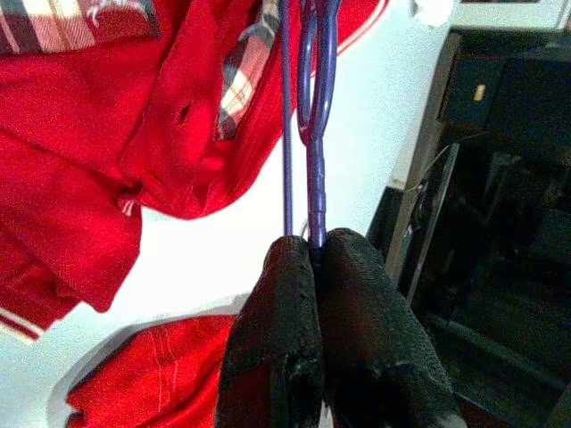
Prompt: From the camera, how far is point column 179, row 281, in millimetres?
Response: 297

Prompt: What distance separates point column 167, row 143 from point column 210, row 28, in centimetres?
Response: 6.1

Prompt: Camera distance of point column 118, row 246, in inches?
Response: 7.5

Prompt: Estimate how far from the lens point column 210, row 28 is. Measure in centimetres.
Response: 17.4

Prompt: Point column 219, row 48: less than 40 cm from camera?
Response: yep

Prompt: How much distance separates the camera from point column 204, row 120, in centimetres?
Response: 17.3

